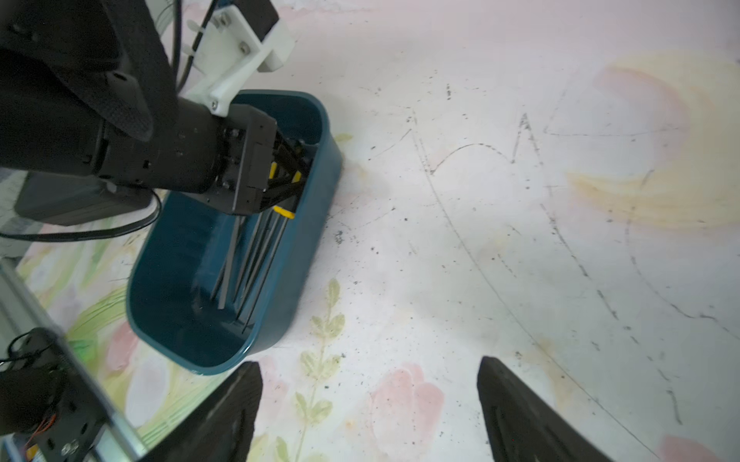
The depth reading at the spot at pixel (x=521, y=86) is 257 mm.
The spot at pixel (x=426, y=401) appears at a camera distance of 207 mm.
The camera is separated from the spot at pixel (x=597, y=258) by 199 mm.
